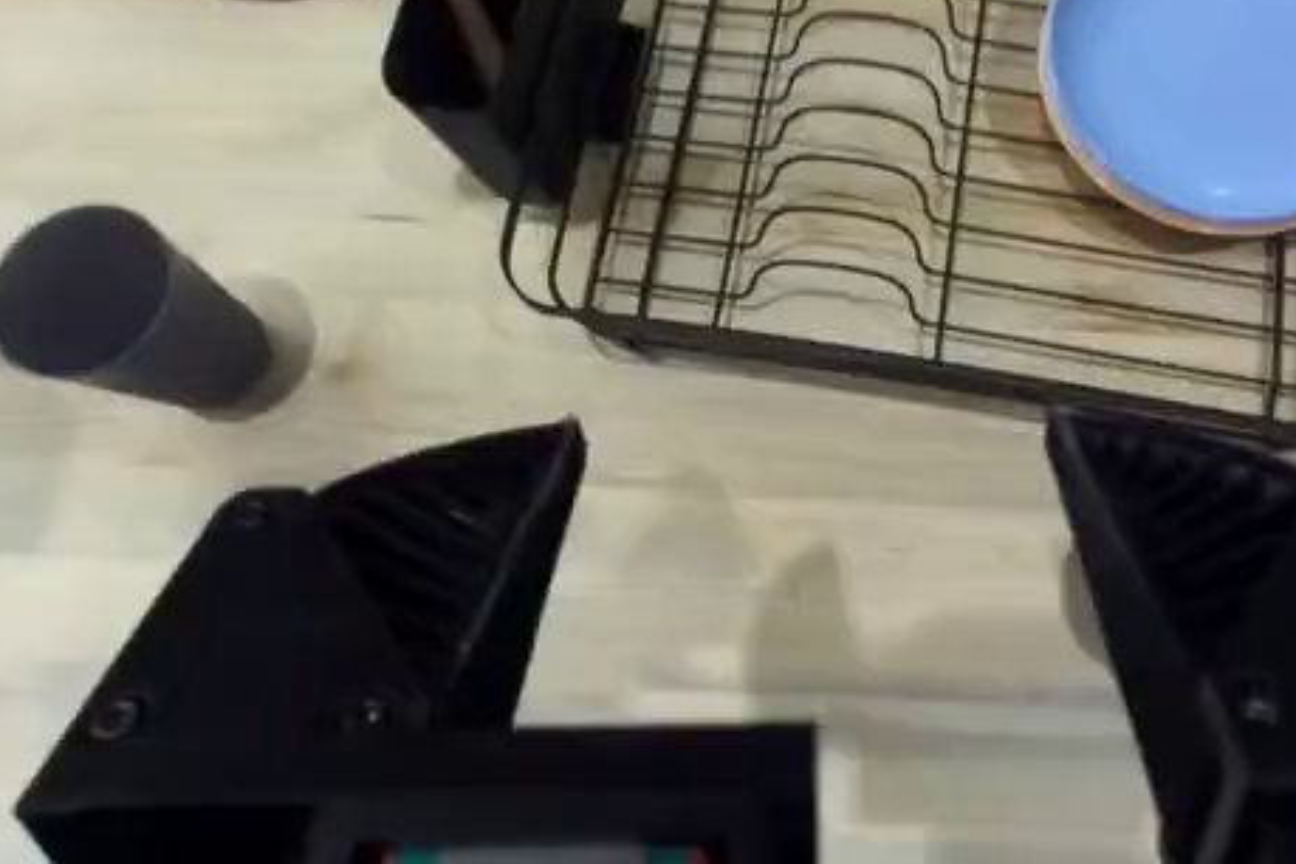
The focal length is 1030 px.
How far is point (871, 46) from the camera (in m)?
0.566
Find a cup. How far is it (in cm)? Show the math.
Pixel: (114, 317)
Edge pixels: (115, 391), (152, 226)
Apparent span = sqrt((152 - 115)^2 + (391 - 226)^2) = 169 px
Real span ≈ 7.0 cm
Distance from the camera = focal length * real span / apparent span = 1030 * 7.0 / 169 = 42.7 cm
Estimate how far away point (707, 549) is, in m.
0.489
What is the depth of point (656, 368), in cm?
51.4
